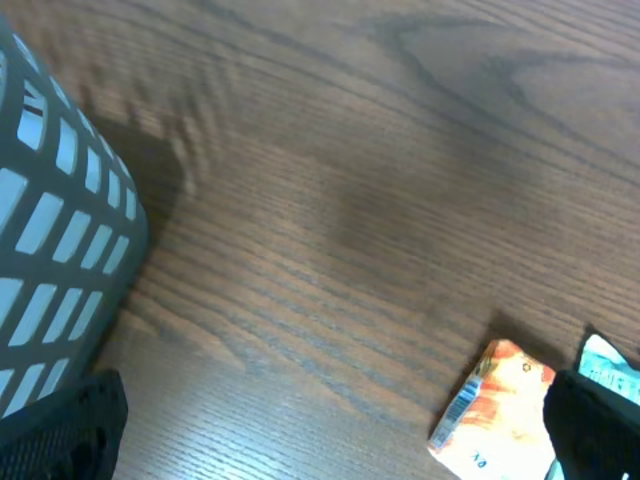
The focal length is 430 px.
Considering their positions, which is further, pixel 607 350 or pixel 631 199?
pixel 631 199

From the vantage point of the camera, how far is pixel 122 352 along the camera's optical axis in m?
0.27

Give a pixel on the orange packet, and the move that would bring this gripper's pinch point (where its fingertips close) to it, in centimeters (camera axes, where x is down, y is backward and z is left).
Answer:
(504, 402), offset (5.2, -13.0, -9.6)

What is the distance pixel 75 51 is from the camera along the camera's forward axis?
320 mm

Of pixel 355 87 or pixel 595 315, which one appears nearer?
pixel 595 315

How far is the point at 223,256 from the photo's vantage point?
0.28m

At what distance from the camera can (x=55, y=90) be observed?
0.547ft

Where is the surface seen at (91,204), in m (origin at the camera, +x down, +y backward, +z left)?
(-0.015, -0.189, 0.099)

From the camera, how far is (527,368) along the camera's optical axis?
9.01 inches

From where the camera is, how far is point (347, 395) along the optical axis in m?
0.26

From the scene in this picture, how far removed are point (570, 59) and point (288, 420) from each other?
31.2 cm

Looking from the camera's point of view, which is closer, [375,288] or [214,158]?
[375,288]

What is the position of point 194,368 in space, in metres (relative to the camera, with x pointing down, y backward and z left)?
(0.078, -0.265, 0.076)

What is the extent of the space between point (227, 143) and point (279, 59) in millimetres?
74

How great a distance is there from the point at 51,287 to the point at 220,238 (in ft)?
0.37

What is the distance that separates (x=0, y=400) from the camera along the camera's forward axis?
0.18 metres

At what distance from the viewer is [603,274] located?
26.7 cm
